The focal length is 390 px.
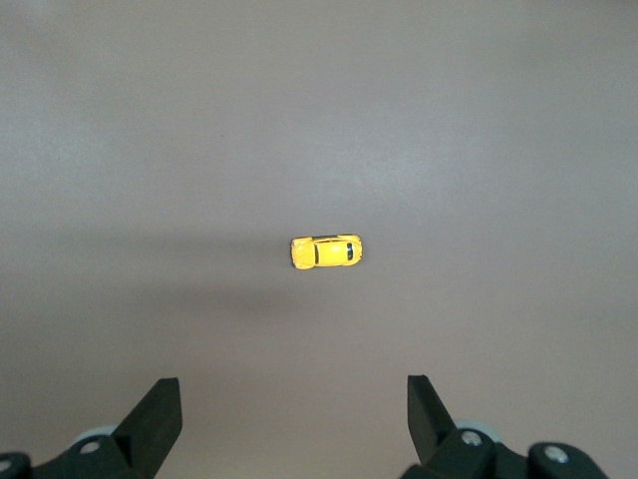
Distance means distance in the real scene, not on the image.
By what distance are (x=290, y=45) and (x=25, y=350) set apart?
627mm

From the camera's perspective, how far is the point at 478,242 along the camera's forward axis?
60.5 cm

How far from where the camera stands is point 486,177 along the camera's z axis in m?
0.594

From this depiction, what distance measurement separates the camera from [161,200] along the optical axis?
0.587 meters

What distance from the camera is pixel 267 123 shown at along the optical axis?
1.899 feet

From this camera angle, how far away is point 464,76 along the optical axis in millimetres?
577

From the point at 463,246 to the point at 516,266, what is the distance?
94mm

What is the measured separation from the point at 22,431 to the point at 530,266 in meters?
0.857

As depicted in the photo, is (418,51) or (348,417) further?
(348,417)

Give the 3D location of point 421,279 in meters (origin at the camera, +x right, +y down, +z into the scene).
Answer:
(0.158, 0.061, 0.609)

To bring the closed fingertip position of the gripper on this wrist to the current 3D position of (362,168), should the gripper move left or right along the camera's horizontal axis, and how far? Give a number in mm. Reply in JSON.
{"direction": "right", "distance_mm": 73}

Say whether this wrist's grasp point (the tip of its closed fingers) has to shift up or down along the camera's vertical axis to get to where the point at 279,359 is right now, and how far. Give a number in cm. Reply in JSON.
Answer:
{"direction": "down", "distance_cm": 13.0}

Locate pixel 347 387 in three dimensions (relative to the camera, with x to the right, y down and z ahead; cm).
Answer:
(4.2, 23.8, 62.5)

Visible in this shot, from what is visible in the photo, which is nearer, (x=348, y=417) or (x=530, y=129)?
(x=530, y=129)

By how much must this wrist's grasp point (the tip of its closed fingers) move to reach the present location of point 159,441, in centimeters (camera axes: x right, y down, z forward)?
(-4.4, 0.9, -3.3)

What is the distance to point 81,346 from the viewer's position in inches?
23.83

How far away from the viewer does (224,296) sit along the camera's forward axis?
1.983ft

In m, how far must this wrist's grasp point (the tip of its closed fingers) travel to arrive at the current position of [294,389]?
0.494

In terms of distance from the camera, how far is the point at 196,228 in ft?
1.944

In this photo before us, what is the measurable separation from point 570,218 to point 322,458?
0.558m

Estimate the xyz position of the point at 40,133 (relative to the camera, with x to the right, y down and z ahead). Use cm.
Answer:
(-42.2, -16.2, 57.3)

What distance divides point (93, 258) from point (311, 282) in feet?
1.117

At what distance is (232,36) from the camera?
1.852 feet

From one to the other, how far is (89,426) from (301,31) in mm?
702
